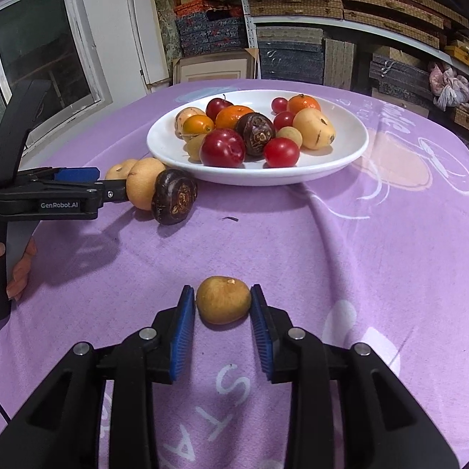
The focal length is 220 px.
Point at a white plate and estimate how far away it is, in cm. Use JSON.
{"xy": [351, 140], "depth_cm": 19.7}
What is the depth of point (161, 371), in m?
0.063
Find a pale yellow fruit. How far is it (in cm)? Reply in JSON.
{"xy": [317, 131], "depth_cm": 18.5}
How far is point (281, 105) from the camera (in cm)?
27.5
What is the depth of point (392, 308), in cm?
10.6
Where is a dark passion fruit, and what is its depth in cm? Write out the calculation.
Position in the image: (174, 188)
Edge pixels: (169, 224), (179, 170)
Span in pixels = sqrt((179 - 169)^2 + (224 - 170)^2) = 55 px
Physical span ≈ 4.2 cm
Distance from the camera = focal length * physical span / span in pixels = 220 * 4.2 / 55 = 16.8 cm
